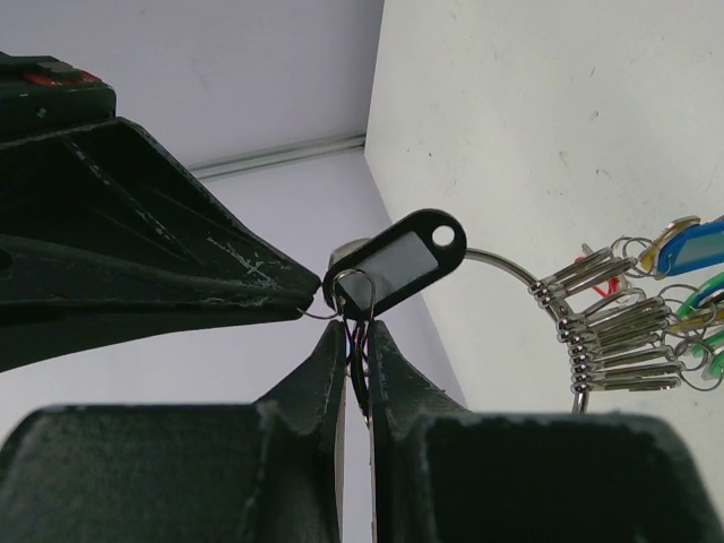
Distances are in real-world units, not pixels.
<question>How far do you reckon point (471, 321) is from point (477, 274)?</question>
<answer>Around 9.4 centimetres.</answer>
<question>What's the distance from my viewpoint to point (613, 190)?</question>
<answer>Around 33.0 centimetres.</answer>
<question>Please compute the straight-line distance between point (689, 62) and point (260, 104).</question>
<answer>Around 68.4 centimetres.</answer>
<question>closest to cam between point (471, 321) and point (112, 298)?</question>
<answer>Point (112, 298).</answer>
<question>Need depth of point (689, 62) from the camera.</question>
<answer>Around 25.4 centimetres.</answer>
